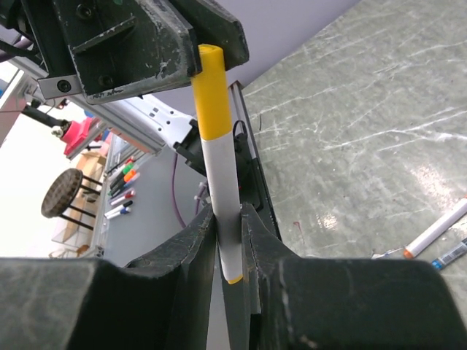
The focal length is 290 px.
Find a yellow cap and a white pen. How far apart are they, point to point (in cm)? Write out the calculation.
Yellow cap: pixel (210, 95), depth ≈ 9.6 cm
White pen: pixel (219, 171), depth ≈ 11.6 cm
Difference in the image plane ≈ 2.6 cm
Depth difference = 11.6 − 9.6 = 2.0 cm
Straight-line distance = √(difference in the image plane² + depth difference²) = √(2.6² + 2.0²) = 3.3 cm
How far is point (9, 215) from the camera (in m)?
2.068
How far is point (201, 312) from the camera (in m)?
0.085
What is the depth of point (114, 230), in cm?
78.6
